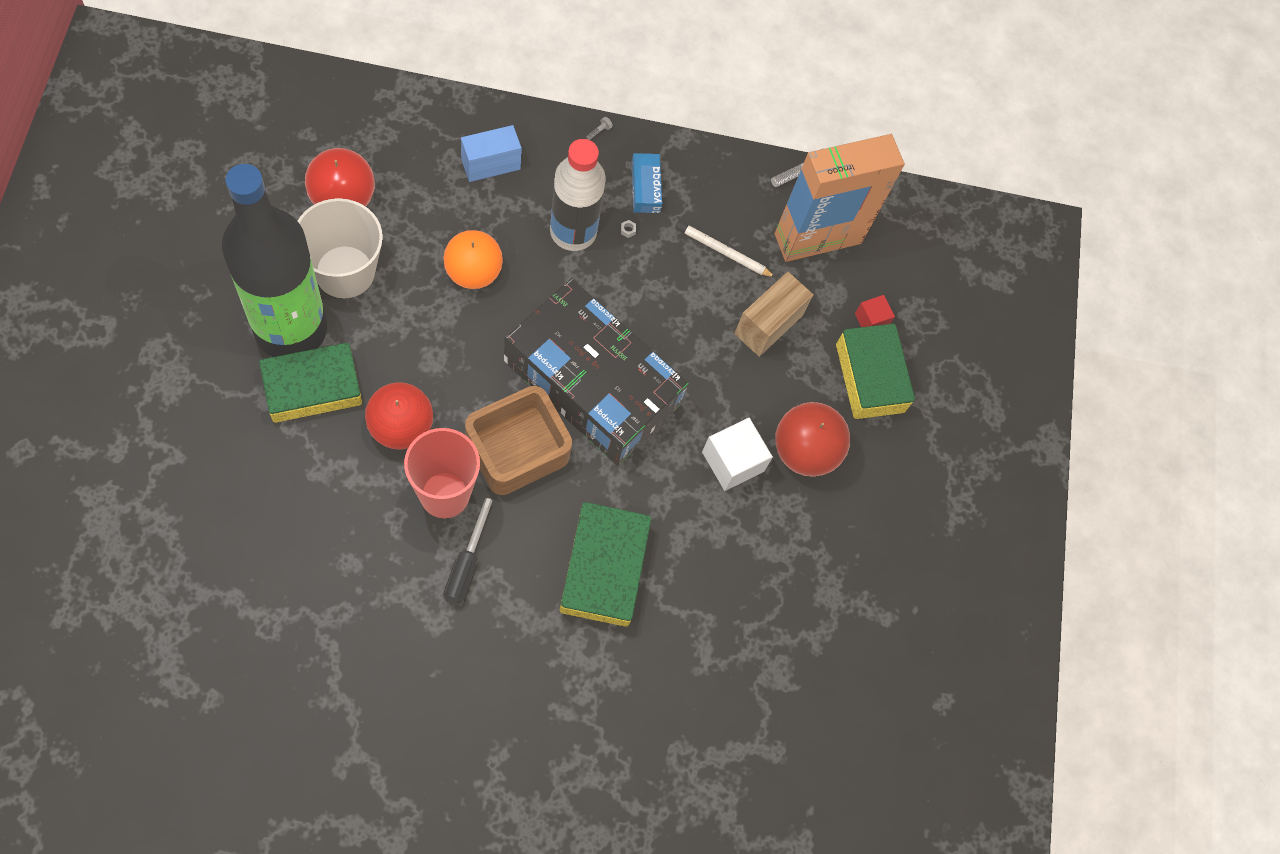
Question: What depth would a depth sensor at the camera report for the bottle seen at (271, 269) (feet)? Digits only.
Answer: 4.1

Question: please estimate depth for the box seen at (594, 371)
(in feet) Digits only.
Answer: 4.5

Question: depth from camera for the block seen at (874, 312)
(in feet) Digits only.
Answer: 4.9

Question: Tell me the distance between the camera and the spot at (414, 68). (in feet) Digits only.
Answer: 7.5

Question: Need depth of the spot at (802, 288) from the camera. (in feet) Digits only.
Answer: 4.8

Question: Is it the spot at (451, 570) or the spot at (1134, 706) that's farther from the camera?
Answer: spot at (1134, 706)

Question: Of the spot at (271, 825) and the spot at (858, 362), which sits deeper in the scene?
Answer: spot at (858, 362)

